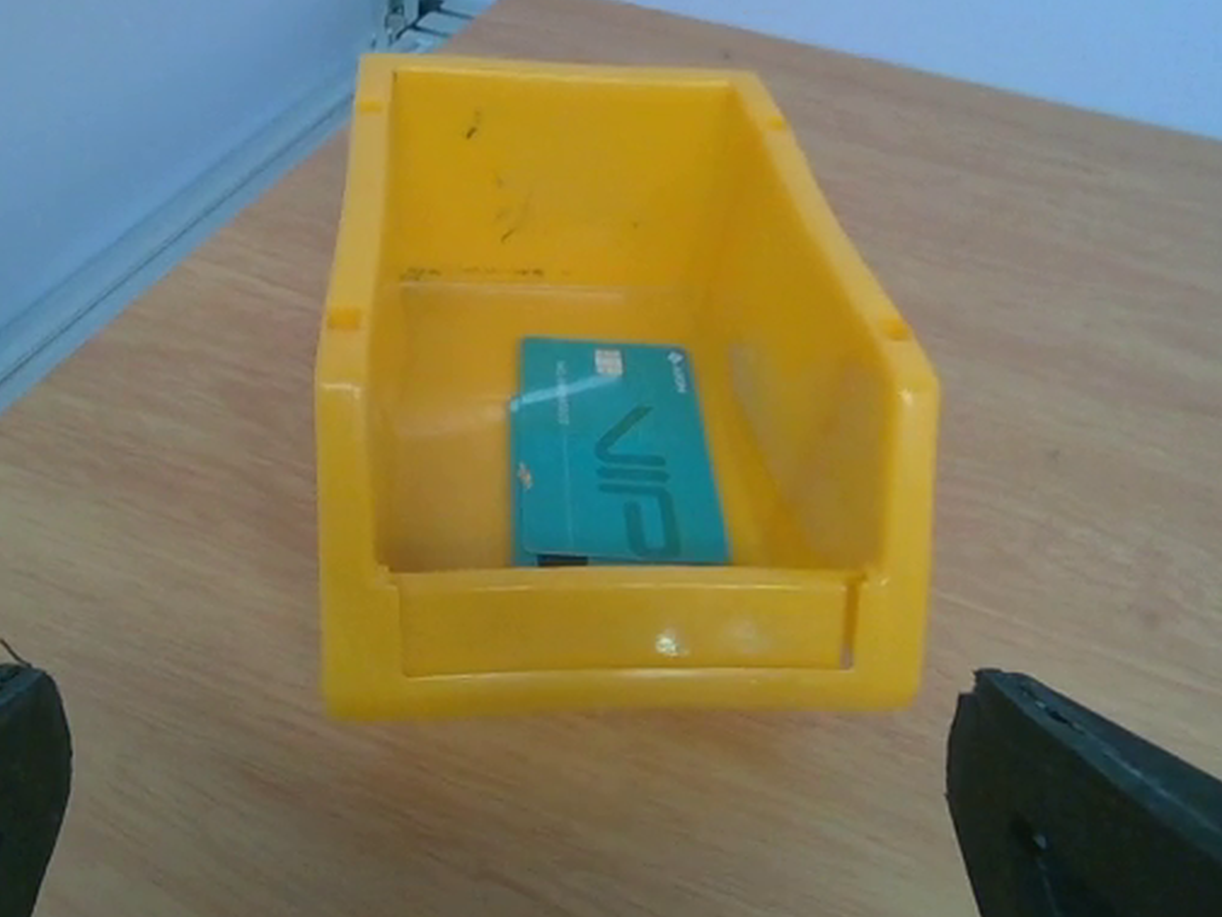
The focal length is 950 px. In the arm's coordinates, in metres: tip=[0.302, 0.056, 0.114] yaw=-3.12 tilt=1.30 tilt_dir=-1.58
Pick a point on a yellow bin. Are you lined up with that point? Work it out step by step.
Yellow bin: at (528, 197)
Where the gripper would land if it went straight down: below the picture
Offset right in the picture ≈ 0.010 m
Offset up in the picture ≈ 0.216 m
Picture right, in the arm's axes = (cos(yaw), sin(yaw)) = (cos(-3.12), sin(-3.12)) = (-1.000, -0.022)
Picture up, in the arm's axes = (-sin(yaw), cos(yaw)) = (0.022, -1.000)
Move = offset right * picture right + offset up * picture up = 0.010 * (-1.000, -0.022) + 0.216 * (0.022, -1.000) = (-0.005, -0.216) m
New position = tip + move = (0.302, 0.056) + (-0.005, -0.216) = (0.297, -0.160) m
Distance to move = sqrt((-0.005)^2 + (-0.216)^2) = 0.216 m
Lined up (within 0.02 m)? 0.216 >= 0.02, so no
